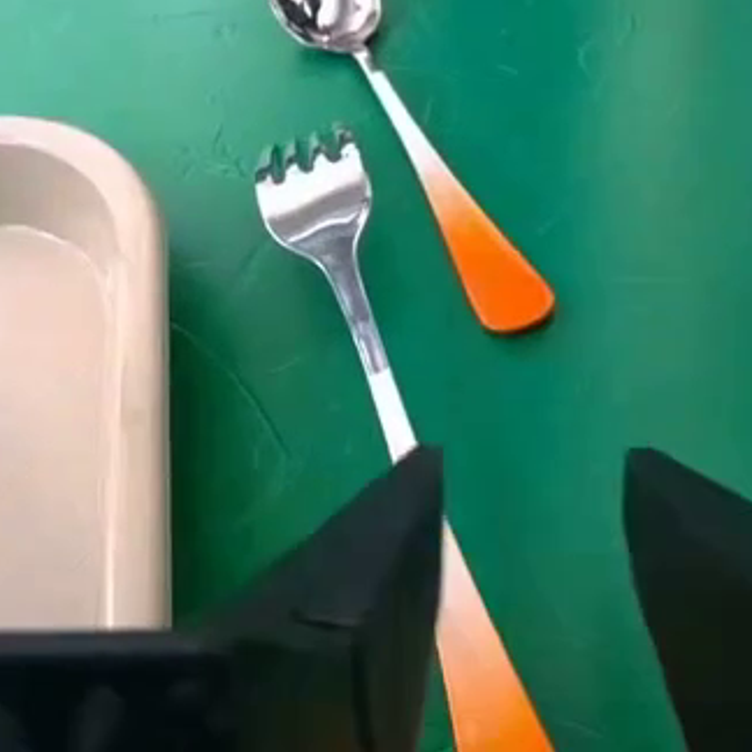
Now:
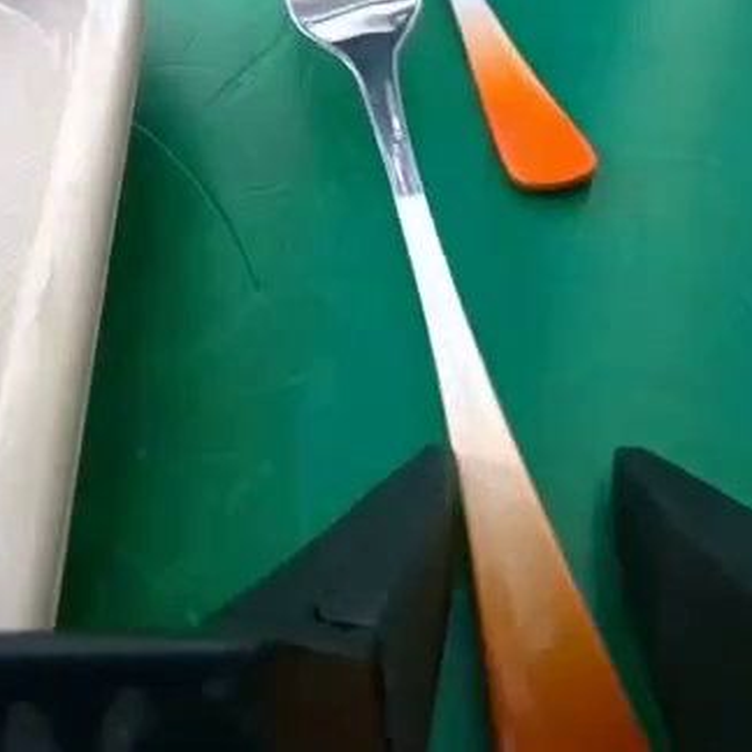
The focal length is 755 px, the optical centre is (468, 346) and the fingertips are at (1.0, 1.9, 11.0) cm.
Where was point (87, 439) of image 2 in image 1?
[175, 582]
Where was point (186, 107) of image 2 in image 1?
[209, 298]
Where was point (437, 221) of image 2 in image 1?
[404, 390]
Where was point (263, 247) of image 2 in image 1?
[284, 416]
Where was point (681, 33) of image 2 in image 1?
[624, 160]
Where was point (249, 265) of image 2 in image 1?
[277, 433]
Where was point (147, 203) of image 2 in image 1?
[187, 394]
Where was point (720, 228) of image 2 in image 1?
[671, 341]
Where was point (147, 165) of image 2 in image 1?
[182, 359]
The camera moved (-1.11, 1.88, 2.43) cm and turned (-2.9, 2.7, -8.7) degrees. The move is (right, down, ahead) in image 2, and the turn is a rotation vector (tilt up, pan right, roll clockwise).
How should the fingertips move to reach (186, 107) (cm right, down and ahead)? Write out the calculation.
Same point in image 1: (209, 298)
Lens distortion: small
With the camera's turn undone = (209, 298) rotated by (2.9, -2.7, 8.7) degrees = (181, 216)
Parallax in y = 216 − 107 = 109 px
Pixels from centre = 216 − 346 = -130 px
Depth = (focal length × move down − pixels from centre × move ahead) / parallax = (755 × 1.88 − (-130) × 2.43) / 109 = (1419.4 − (-315.9)) / 109 = 1735.3 / 109 = 15.9 cm
Right of the camera = (x − centre x) × depth / focal length = (186 − 468) × 15.9 / 755 = -5.9 cm
Down from the camera = (y − centre y) × depth / focal length = (107 − 346) × 15.9 / 755 = -5.0 cm
Offset = (right, down, depth) − fingertips = (-5.9, -5.0, 15.9) − (1.0, 1.9, 11.0) = (-6.9, -6.9, 4.9) cm
Is that point where the fingertips would close? no
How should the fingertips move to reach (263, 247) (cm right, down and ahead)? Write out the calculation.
Same point in image 1: (284, 416)
Lens distortion: small
With the camera's turn undone = (284, 416) rotated by (2.9, -2.7, 8.7) degrees = (241, 347)
Parallax in y = 347 − 247 = 100 px
Pixels from centre = 347 − 346 = 1 px
Depth = (focal length × move down − pixels from centre × move ahead) / parallax = (755 × 1.88 − 1 × 2.43) / 100 = (1419.4 − 2.43) / 100 = 1416.97 / 100 = 14.2 cm
Right of the camera = (x − centre x) × depth / focal length = (263 − 468) × 14.2 / 755 = -3.9 cm
Down from the camera = (y − centre y) × depth / focal length = (247 − 346) × 14.2 / 755 = -1.9 cm
Offset = (right, down, depth) − fingertips = (-3.9, -1.9, 14.2) − (1.0, 1.9, 11.0) = (-4.9, -3.8, 3.2) cm
Is that point where the fingertips would close? no
